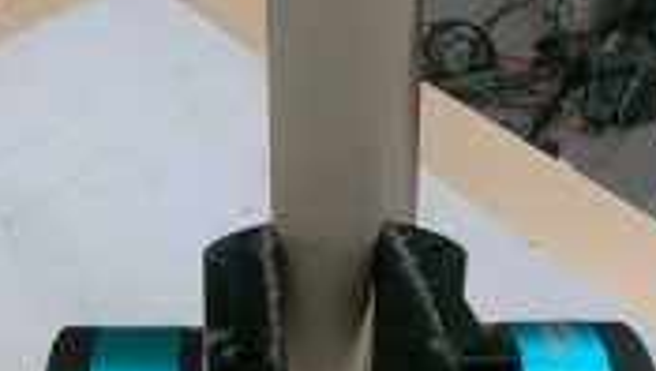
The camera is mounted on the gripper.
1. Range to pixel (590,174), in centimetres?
143.0 cm.
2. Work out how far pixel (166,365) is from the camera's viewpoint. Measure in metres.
0.079 m.
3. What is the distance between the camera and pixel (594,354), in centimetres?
8.1 cm.
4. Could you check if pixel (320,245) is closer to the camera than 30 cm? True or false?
True.
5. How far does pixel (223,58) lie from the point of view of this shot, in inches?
21.9 in.
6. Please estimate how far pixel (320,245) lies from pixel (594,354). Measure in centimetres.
3.9 cm.
